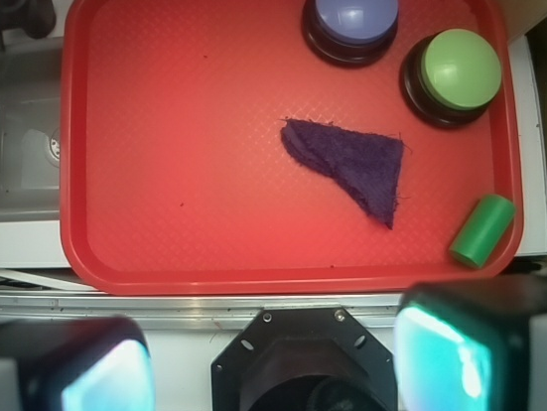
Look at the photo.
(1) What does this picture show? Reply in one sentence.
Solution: A robot gripper is above a red tray holding a dark purple piece of cloth, a green cylinder, and two round push buttons, one green and one bluish purple.
(2) Find the distance between the purple button at (352,14) and the camera. Measure in centimeters.
Solution: ~27.1 cm.
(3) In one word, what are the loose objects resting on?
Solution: Tray
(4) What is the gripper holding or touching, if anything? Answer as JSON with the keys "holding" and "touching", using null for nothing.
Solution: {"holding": null, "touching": null}
